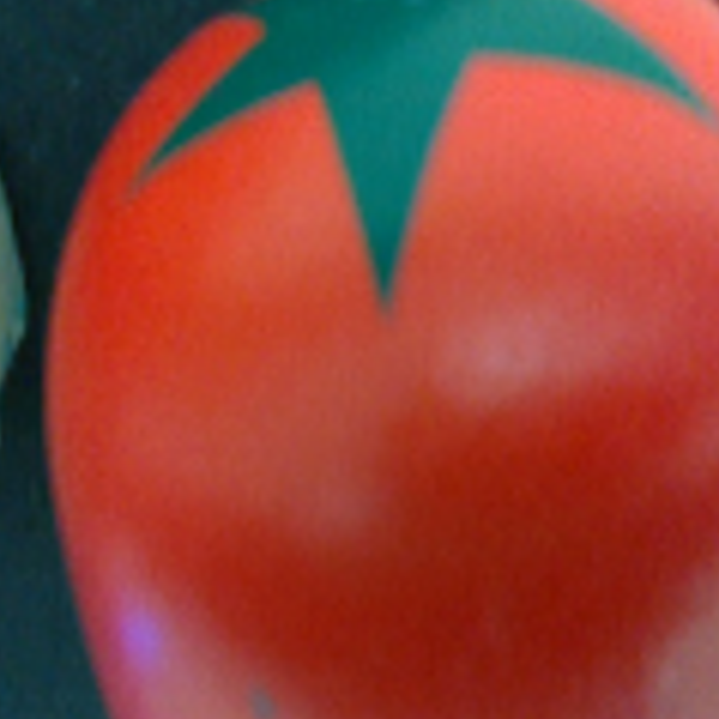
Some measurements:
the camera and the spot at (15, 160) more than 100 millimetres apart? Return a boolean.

False

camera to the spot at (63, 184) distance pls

64 millimetres

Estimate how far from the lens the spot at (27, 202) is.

64 millimetres

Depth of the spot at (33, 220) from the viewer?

64 millimetres

